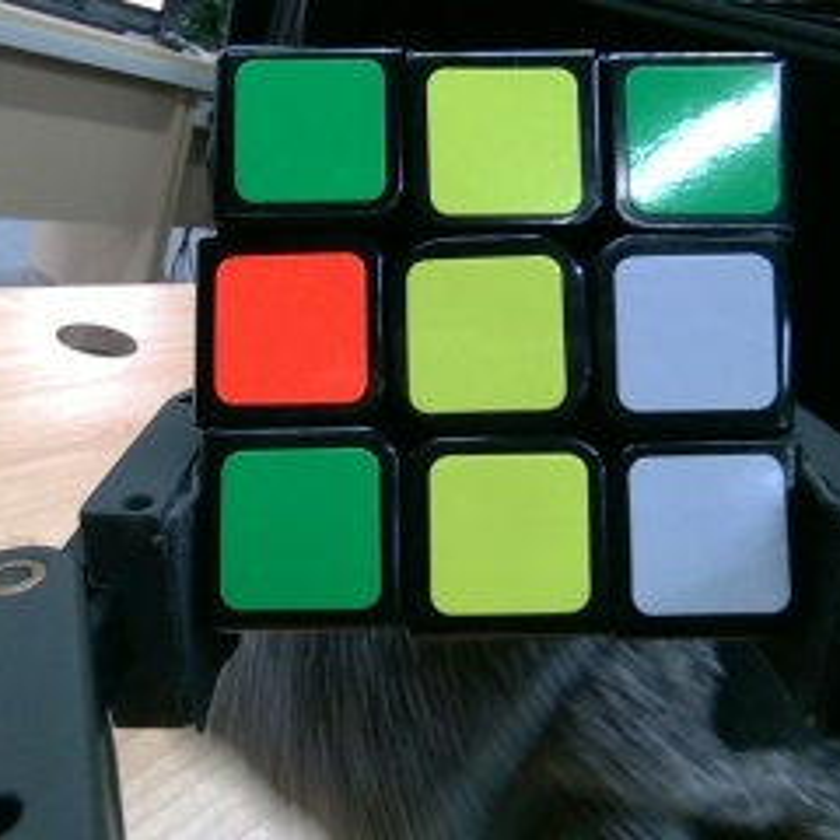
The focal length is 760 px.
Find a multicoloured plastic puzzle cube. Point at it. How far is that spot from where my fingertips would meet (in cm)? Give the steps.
Where the fingertips would meet: at (459, 470), depth ≈ 11.4 cm
Multicoloured plastic puzzle cube: at (495, 393), depth ≈ 8.2 cm
Forward = object depth - fingertip depth = 8.2 - 11.4 = -3.2 cm
Right of the fingertips ≈ 0.1 cm
Down from the fingertips ≈ -1.0 cm
Total distance = √(forward² + right² + down²) = √((-3.2)² + 0.1² + (-1.0)²) = 3.4 cm
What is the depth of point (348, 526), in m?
0.082
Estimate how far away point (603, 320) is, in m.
0.081
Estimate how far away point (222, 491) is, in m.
0.082
